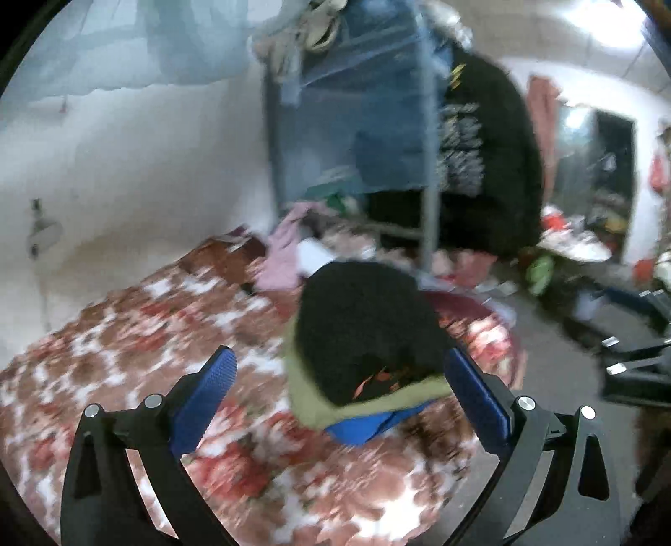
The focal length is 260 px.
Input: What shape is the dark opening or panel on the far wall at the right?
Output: Upright rectangle
Input: Estimate the distance between the camera and the floral bed at (126,336). No need to be exact. Reply in plain English.
Output: 27 inches from the camera.
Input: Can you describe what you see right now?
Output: Your two gripper fingers reach toward a small pile of folded black, olive and blue clothes on a bed, with a rack, hanging clothes and a cluttered room behind it.
Input: From where this photo was taken, how far away is the point at (268,147)? No need to be exact. Reply in plain English.
Output: Roughly 47 inches from the viewpoint.
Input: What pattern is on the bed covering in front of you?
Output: A floral print
Input: the depth at the point at (531,279)? No need to be exact. Reply in plain English.
Output: Somewhere near 68 inches.
Input: The point at (244,221) vs the folded black garment at (365,328): is the first one farther from the camera?
Output: yes
